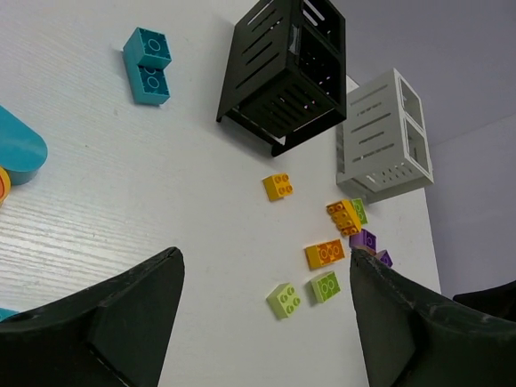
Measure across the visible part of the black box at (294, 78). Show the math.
Physical size ≈ 16.0 cm
Endpoints: (225, 78), (345, 78)
Size in pixels = 345 - 225 = 120 px
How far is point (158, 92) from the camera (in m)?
0.383
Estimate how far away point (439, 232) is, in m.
0.927
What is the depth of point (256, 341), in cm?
40.7
